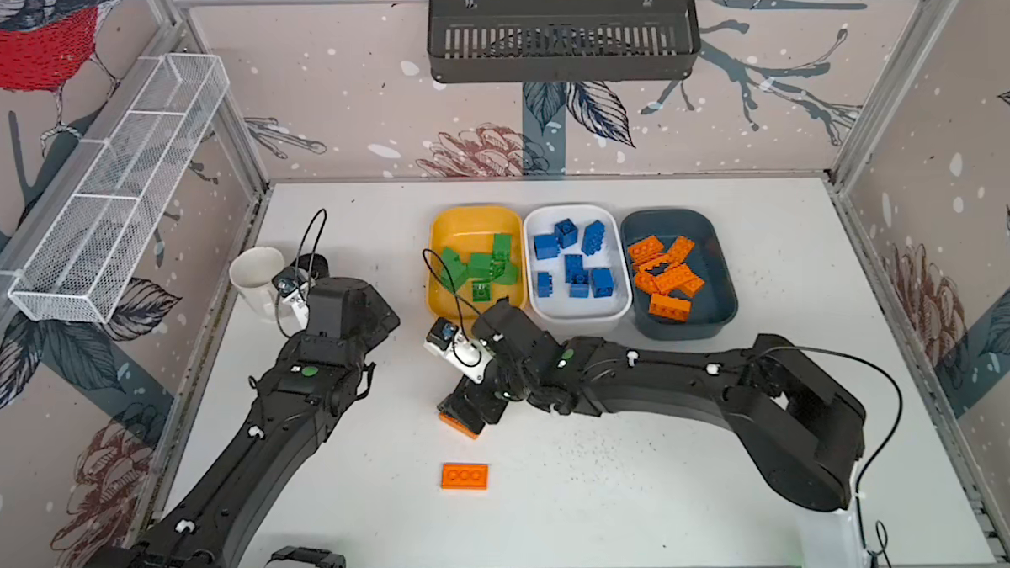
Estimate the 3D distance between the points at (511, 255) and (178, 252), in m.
0.559
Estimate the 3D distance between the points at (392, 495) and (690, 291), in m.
0.571
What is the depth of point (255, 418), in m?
0.553
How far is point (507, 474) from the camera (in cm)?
86.7
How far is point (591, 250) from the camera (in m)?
1.101
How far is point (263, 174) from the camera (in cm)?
125.7
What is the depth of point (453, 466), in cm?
86.3
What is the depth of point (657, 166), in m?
1.255
